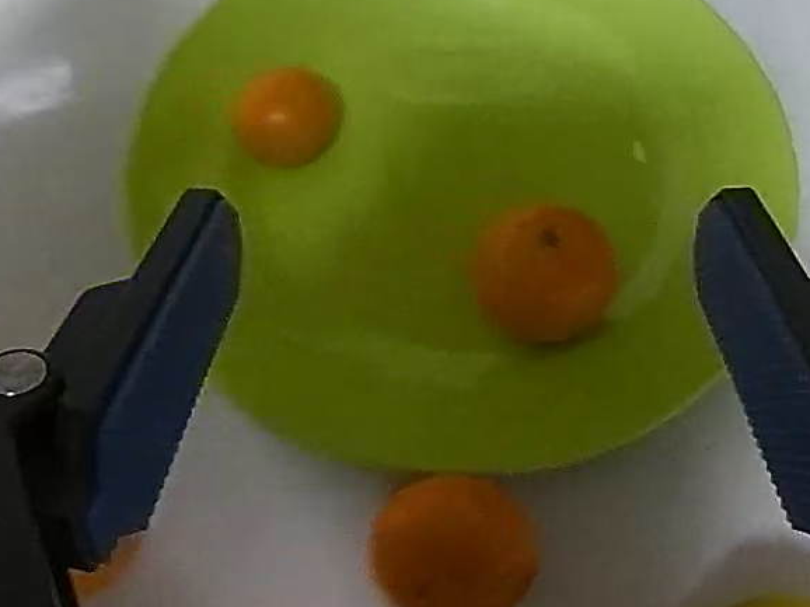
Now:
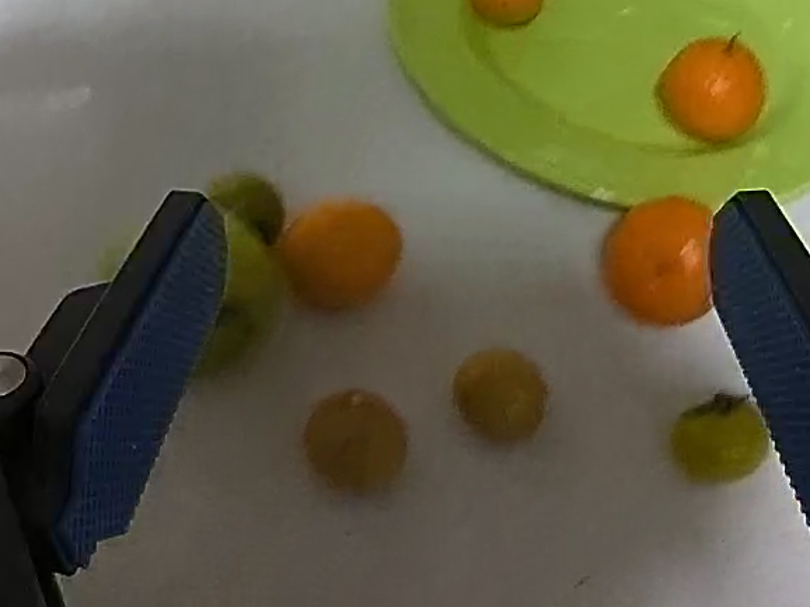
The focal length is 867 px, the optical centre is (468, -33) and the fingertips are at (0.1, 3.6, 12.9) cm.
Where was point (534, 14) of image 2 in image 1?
[329, 149]
